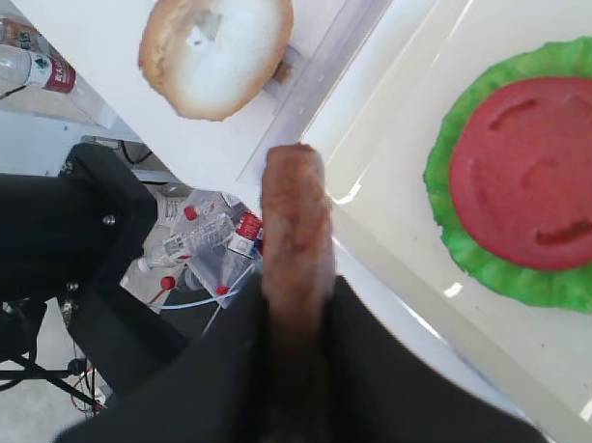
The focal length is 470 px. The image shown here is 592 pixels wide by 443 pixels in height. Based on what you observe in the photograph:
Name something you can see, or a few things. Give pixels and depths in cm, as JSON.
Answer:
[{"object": "patty", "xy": [296, 224], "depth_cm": 10.2}]

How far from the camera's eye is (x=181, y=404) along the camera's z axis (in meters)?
0.064

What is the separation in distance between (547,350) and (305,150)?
0.626 ft

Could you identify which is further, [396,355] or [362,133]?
[362,133]

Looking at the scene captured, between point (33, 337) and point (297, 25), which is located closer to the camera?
point (297, 25)

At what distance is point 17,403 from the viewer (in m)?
1.832

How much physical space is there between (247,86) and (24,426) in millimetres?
2028

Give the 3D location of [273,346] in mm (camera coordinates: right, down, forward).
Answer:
(-5, 27, 102)

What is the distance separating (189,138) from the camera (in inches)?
14.63

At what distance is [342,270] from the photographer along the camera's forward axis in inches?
11.19

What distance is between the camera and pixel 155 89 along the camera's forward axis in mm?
261

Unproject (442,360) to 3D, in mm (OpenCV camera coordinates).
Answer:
(78, 73, 252)

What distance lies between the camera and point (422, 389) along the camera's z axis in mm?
69

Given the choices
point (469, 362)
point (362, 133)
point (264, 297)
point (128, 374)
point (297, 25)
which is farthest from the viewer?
point (128, 374)

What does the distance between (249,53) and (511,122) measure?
0.510 ft

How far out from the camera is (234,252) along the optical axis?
1.152 meters

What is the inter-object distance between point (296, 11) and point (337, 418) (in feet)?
0.940

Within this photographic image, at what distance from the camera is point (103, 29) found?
1.388 ft
